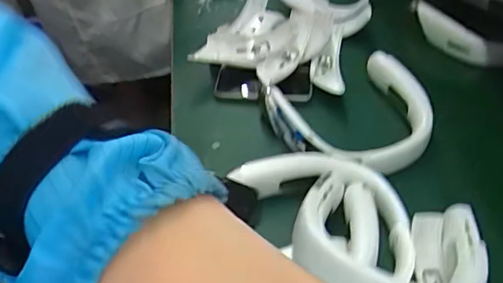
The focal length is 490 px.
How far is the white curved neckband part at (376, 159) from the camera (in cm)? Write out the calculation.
Edges: (266, 111), (432, 111)
Physical size ≈ 23.2 cm
Size in the image = 432 - 266 = 166 px
Depth = focal length · physical size / size in the image = 490 · 23.2 / 166 = 68.5 cm
